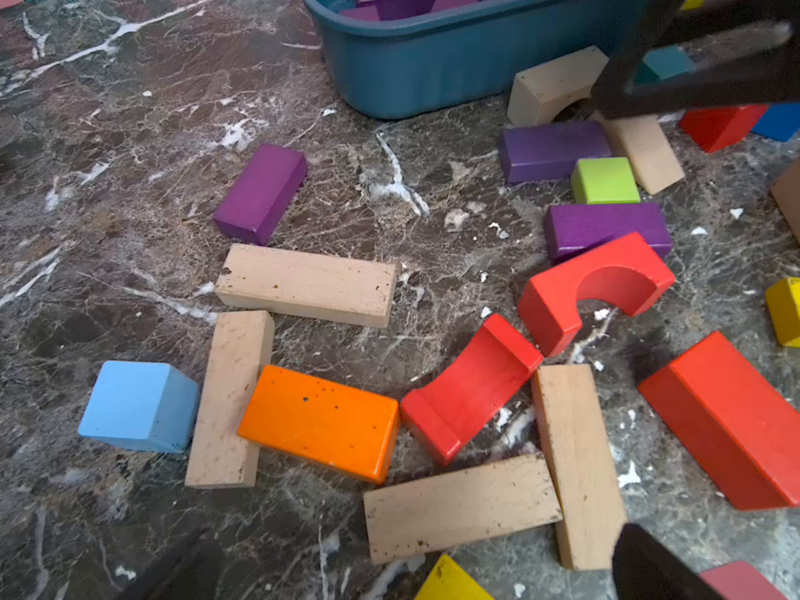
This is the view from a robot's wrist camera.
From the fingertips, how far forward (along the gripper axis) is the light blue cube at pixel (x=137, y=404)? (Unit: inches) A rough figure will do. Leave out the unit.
3
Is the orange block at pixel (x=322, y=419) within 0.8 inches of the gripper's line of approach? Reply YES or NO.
NO
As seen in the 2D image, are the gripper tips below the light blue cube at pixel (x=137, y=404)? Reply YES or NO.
YES
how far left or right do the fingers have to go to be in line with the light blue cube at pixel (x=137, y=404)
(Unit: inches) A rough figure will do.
left by 4
